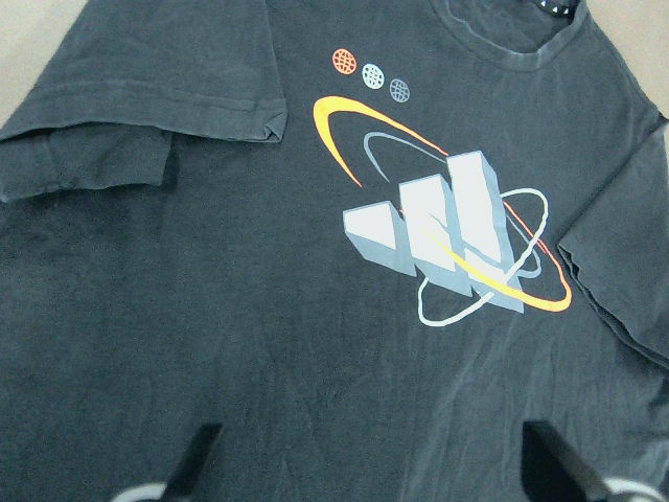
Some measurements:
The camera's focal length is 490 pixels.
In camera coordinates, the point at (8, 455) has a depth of 20.3cm.
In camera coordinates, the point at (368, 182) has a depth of 31.7cm.
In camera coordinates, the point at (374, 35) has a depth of 33.5cm.
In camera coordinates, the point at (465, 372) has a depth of 32.8cm.
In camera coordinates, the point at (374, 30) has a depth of 33.5cm.
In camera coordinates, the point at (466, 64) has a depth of 37.5cm.
